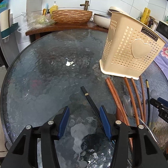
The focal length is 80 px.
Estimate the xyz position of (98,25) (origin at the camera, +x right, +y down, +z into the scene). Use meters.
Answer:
(0.137, -0.558, 0.599)

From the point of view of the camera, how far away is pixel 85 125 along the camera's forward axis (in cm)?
12.4

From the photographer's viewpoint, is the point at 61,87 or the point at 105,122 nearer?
the point at 105,122

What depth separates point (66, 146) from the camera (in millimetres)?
97

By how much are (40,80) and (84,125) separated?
0.138 metres

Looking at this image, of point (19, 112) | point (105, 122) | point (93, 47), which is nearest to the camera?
point (105, 122)

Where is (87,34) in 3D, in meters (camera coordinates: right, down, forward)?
(0.016, -0.279, 0.388)

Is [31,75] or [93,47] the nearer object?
[31,75]

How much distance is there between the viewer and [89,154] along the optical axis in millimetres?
92

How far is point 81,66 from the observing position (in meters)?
0.211

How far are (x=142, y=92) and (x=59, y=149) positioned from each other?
0.785 ft

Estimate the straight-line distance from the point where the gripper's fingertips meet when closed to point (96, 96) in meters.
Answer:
0.043

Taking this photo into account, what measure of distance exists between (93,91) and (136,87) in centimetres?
13.5

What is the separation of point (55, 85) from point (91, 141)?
0.132 m

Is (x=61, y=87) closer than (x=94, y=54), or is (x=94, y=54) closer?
(x=61, y=87)

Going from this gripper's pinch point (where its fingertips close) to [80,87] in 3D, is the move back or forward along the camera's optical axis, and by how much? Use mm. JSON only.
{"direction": "forward", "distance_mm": 41}

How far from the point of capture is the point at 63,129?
74 mm

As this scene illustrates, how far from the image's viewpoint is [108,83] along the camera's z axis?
0.580 feet

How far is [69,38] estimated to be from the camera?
0.328 meters

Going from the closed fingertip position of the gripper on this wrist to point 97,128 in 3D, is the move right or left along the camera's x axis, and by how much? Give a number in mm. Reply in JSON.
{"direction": "right", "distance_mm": 23}

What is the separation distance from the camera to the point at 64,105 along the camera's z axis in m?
0.142

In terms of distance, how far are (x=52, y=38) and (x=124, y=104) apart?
0.391 meters

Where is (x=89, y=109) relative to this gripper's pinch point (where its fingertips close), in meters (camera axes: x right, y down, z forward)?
(0.009, 0.009, 0.014)

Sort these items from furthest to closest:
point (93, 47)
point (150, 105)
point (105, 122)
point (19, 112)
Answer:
point (93, 47) > point (150, 105) > point (19, 112) > point (105, 122)

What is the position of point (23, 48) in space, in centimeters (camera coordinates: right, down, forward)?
(-62.7, -37.1, 58.5)

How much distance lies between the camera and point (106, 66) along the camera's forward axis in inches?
7.47

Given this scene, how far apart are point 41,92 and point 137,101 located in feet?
0.746
